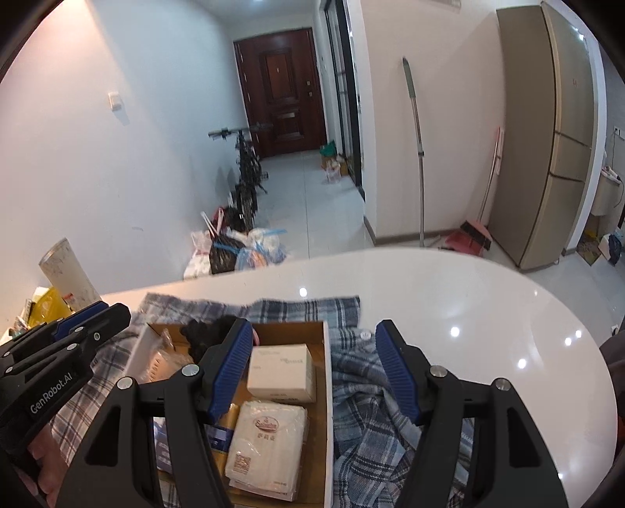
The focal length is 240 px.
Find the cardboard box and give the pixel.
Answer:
(326,375)

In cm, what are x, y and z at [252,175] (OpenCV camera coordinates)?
(-54.4, -78.6, 206.2)

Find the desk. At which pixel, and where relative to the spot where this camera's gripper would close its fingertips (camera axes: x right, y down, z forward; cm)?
(468, 297), offset (22.1, 1.5, 15.4)

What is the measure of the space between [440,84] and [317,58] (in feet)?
9.248

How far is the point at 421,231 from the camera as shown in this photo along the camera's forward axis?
1396 mm

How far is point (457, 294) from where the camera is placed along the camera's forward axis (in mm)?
292

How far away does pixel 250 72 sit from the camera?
2762 millimetres

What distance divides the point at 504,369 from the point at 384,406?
0.160 m

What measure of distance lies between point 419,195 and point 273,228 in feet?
3.832

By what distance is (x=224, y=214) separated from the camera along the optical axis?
145.1 centimetres

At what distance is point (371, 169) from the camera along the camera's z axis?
1.352 metres

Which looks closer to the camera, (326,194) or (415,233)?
(415,233)

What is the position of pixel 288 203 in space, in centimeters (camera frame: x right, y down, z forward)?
(-22.3, -55.6, 229.1)

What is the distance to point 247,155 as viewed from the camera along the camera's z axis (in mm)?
2066

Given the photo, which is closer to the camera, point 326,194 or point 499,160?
point 499,160

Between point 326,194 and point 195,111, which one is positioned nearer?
point 195,111

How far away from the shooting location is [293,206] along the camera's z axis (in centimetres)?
222.9

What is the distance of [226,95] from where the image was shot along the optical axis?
2.307 meters

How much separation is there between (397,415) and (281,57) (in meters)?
4.097
